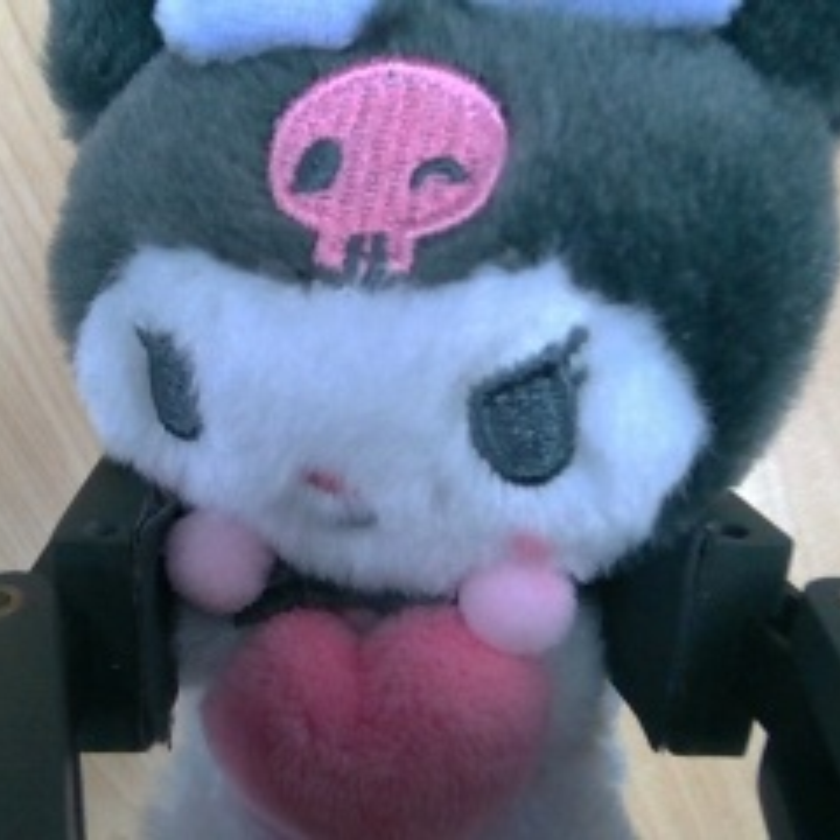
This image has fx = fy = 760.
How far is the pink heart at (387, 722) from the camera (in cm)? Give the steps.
Real span: about 3.3 cm
Opposite edges: (204, 722), (544, 722)
Span in the image = 544 - 204 = 340 px
Distance = focal length * real span / span in the image = 760 * 3.3 / 340 = 7.4 cm
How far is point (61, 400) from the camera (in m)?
0.20
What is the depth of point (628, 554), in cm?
7.5
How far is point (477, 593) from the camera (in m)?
0.07
